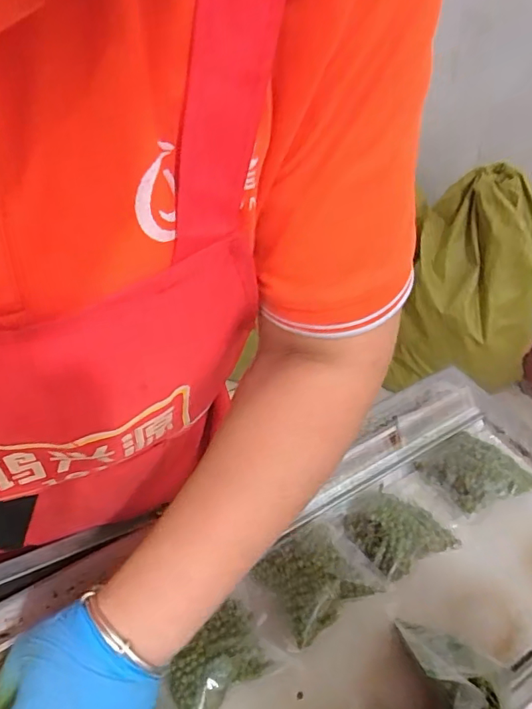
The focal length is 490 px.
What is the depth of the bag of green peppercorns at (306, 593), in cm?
38.8
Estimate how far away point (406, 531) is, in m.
0.403
